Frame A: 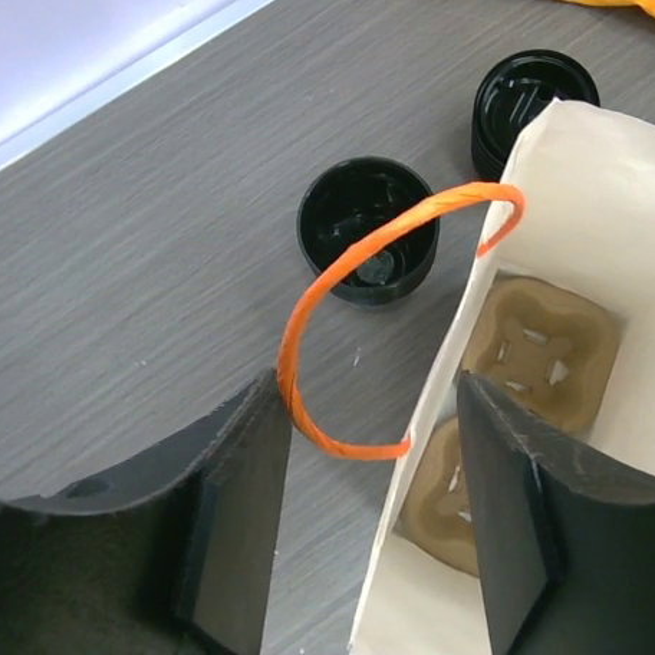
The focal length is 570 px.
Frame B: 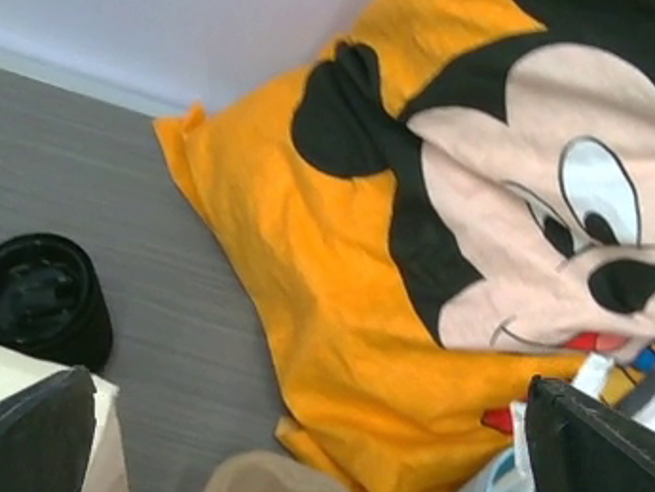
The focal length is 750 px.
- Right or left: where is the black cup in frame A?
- right
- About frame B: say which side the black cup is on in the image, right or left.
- left
